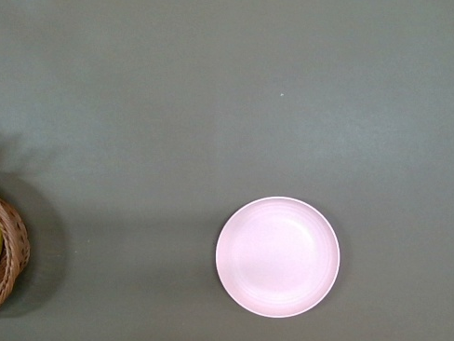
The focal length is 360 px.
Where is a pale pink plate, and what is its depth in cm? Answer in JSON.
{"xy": [277, 246], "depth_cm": 58.7}
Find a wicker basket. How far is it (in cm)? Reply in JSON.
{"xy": [13, 260], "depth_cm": 52.8}
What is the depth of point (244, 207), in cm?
56.3
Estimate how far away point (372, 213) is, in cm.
58.4
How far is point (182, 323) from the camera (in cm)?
61.5
